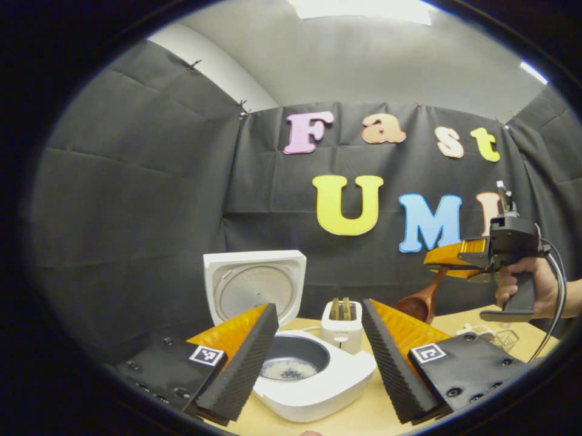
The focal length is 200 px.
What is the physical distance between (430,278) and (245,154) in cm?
133.2

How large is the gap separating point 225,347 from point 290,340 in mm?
524

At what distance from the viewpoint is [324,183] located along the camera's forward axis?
96.7 cm

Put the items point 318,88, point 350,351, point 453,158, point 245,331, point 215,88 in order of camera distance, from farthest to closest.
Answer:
point 318,88 > point 215,88 > point 453,158 > point 350,351 > point 245,331

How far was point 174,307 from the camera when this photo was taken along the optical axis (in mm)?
721

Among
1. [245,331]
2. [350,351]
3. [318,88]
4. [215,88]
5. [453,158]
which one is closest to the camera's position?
[245,331]

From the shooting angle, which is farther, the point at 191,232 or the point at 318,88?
the point at 318,88

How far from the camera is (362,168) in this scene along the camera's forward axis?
0.920 m

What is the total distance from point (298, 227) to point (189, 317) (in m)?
0.813

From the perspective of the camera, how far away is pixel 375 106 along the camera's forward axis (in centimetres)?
93.7

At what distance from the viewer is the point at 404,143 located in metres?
0.851

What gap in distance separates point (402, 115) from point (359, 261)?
1012 millimetres

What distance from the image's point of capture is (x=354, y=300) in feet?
2.810

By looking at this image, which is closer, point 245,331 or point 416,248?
point 245,331

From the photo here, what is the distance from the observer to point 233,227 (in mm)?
1084

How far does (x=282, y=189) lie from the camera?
1037mm

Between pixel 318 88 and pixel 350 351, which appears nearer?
pixel 350 351

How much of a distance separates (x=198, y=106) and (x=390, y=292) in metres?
1.569

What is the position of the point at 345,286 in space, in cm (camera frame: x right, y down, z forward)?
(26.3, 38.8, 88.0)

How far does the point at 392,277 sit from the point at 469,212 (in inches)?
22.44

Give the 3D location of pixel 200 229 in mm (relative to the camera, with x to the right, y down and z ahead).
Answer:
(-481, 65, 949)

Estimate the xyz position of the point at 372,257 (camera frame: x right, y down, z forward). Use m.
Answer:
(0.390, 0.219, 0.854)

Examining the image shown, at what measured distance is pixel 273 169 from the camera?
3.520 feet
